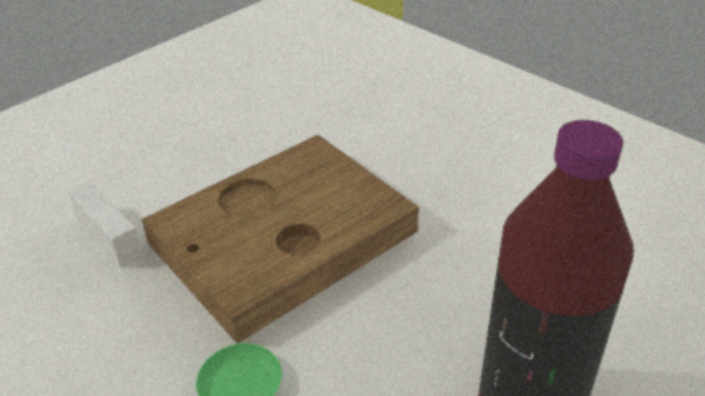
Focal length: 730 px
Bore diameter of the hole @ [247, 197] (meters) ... 0.048
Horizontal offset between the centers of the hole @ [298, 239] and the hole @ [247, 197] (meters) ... 0.067
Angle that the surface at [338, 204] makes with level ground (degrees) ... 0
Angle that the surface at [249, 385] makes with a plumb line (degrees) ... 90
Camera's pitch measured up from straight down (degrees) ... 49
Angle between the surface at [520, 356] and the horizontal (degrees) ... 90
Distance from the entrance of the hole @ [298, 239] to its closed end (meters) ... 0.012
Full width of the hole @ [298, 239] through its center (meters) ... 0.034
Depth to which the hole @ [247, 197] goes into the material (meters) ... 0.007
